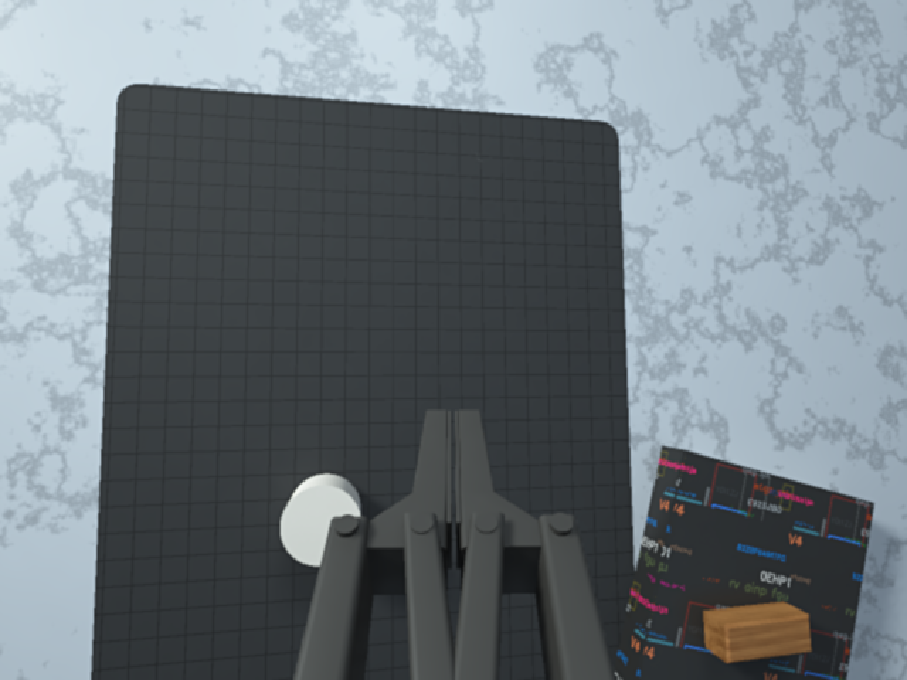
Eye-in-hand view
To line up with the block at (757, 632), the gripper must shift right.
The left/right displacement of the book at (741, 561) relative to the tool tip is 15 centimeters to the right.
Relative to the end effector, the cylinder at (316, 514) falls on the left.
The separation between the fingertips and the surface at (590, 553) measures 19 centimeters.
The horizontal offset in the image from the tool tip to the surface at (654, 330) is 12 centimeters to the right.
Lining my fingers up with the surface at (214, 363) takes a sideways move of 12 centimeters to the left.
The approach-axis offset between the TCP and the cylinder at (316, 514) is 5 centimeters.
